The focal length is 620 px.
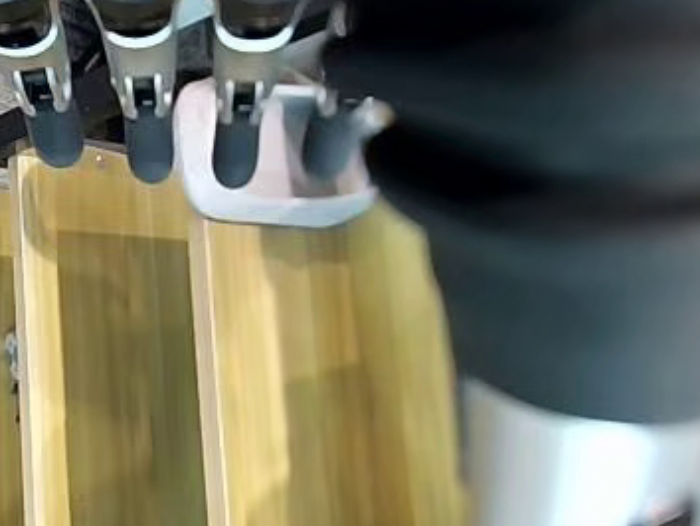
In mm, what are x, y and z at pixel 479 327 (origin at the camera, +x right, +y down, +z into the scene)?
(16, 8, 82)

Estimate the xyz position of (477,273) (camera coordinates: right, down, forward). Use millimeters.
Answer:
(15, 1, 76)

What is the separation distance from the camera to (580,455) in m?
0.084

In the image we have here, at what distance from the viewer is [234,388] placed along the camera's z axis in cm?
41.1

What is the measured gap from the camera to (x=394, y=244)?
56.8 centimetres

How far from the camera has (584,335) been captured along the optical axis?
0.240 feet

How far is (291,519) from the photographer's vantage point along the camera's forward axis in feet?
1.499

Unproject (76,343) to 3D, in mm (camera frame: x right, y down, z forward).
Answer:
(-231, 69, 497)

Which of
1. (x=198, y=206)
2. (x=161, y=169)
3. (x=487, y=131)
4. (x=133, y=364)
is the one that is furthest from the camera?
(x=133, y=364)

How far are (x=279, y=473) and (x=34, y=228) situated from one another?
0.907 ft

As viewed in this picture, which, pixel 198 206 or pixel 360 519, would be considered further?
pixel 360 519

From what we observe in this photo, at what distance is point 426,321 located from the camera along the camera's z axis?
1.817 ft

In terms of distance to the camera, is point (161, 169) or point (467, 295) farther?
point (161, 169)

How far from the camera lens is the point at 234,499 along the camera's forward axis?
0.397 m

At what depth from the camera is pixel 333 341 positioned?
548 millimetres

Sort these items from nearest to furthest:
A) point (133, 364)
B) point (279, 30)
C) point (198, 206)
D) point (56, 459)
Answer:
point (279, 30), point (198, 206), point (56, 459), point (133, 364)

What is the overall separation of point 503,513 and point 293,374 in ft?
1.281

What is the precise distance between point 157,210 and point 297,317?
0.659 ft

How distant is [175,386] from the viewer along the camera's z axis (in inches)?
23.47

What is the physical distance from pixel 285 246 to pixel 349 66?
41.8 cm

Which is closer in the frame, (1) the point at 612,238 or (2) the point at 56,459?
(1) the point at 612,238

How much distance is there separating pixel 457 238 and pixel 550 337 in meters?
0.015
